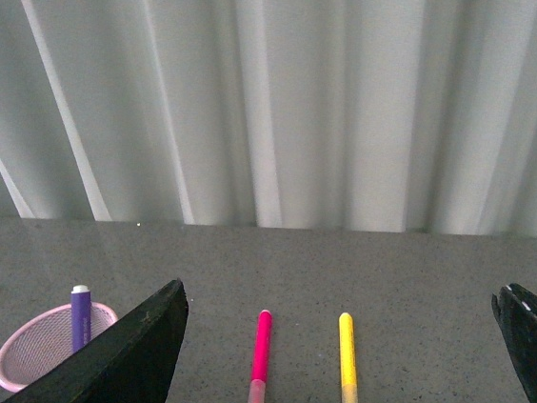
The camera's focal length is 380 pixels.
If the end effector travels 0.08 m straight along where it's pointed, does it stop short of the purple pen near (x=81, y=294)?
Yes

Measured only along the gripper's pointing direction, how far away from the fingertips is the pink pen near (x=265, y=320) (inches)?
9.9 in.

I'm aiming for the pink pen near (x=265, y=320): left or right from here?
Looks like left.

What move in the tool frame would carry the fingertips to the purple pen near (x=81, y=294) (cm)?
It's 20.8 cm left, 16.5 cm down and 17.6 cm forward in the gripper's frame.

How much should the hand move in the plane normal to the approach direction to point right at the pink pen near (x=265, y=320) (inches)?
In the gripper's frame, pointing the fingers straight at the pink pen near (x=265, y=320) calls for a shift of 2.2 in left and 10.9 in down.

